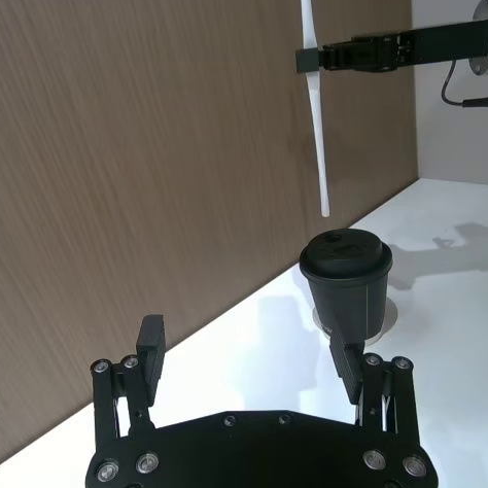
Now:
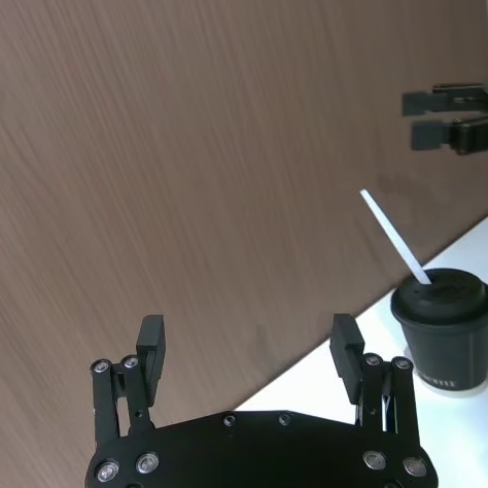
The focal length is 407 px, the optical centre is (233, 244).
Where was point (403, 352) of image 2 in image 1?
[312, 309]
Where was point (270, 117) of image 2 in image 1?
[191, 73]
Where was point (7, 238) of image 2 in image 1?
out of view
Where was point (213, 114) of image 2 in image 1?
[131, 63]
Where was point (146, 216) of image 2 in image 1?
[57, 164]
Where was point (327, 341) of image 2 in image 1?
[245, 301]
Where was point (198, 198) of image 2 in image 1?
[114, 149]
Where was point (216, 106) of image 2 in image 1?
[135, 55]
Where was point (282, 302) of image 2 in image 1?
[201, 261]
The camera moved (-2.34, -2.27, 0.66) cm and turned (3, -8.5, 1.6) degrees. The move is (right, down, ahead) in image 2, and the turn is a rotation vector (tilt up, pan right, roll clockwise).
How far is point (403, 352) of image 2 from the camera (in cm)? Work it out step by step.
Same point in image 1: (312, 309)
Lens distortion: small
Without the rotation = (312, 309) rotated by (-3, 8.5, -1.6) degrees = (380, 331)
Disparity in x = 380 − 403 = -23 px
Pixels from centre = 380 − 233 = 147 px
Depth = (focal length × move right − pixels from centre × move ahead) / disparity = (407 × (-2.34) − 147 × 0.66) / (-23) = (-952.38 − 97.02) / (-23) = -1049.4 / (-23) = 45.6 cm
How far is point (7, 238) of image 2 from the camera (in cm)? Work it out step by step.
Same point in image 1: out of view, so can't triangulate
Estimated depth ≈ 32.4 cm
